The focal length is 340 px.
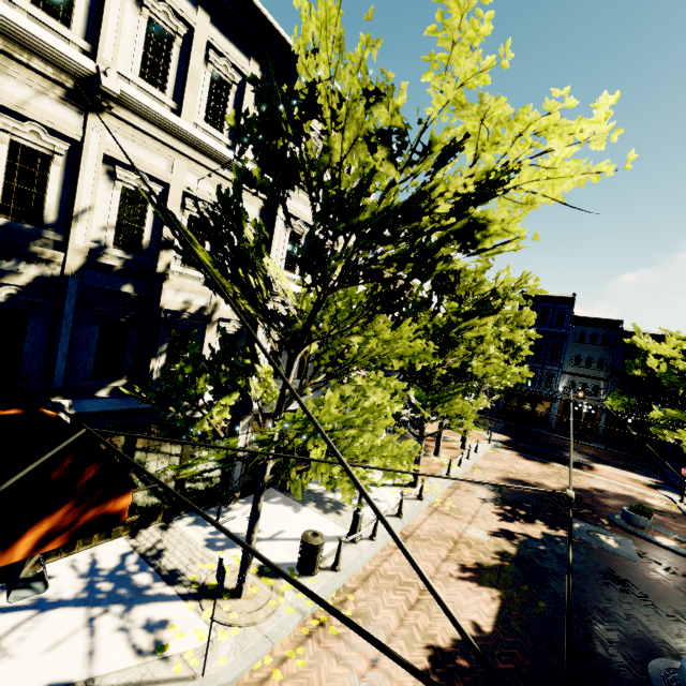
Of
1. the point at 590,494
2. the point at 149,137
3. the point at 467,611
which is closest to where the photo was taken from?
the point at 149,137

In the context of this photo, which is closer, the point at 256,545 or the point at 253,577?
the point at 253,577

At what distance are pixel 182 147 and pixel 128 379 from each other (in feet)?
19.1

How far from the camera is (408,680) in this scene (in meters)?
6.52

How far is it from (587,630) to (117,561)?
38.0 ft

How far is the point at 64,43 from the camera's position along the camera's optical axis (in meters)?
6.30

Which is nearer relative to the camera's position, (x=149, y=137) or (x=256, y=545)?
(x=149, y=137)

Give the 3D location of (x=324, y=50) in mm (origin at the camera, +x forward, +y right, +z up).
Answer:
(5566, -304, 4740)

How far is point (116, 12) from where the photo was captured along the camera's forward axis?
6934mm

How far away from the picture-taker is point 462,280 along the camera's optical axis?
13.2m

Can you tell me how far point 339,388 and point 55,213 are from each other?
21.9 ft

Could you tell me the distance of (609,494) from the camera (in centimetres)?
1903

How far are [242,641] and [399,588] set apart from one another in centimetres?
416

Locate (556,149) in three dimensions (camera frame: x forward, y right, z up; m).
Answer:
(4.89, 3.05, 2.76)

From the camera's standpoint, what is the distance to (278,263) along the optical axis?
1141cm

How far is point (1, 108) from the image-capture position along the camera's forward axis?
19.6ft

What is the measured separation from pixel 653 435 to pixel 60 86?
45.2m

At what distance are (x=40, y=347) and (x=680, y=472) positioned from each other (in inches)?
1577

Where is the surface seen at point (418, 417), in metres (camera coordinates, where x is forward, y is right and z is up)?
(25.14, 5.54, -5.46)

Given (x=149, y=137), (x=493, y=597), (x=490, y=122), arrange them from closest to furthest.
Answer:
1. (x=490, y=122)
2. (x=149, y=137)
3. (x=493, y=597)

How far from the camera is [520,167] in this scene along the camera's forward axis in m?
5.20

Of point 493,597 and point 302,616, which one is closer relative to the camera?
point 302,616

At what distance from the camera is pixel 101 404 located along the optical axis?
7.68 m
